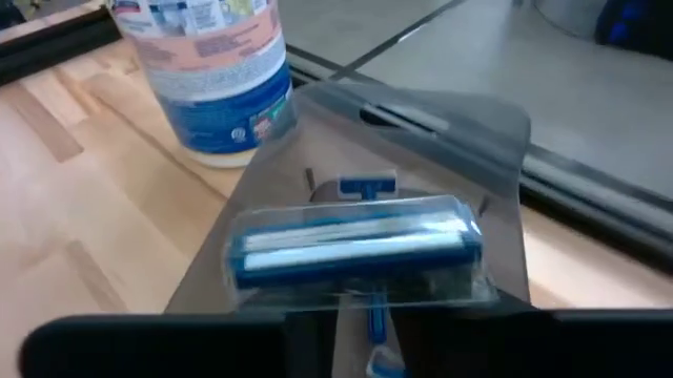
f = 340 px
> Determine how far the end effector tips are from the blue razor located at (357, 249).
approximately 5.8 cm
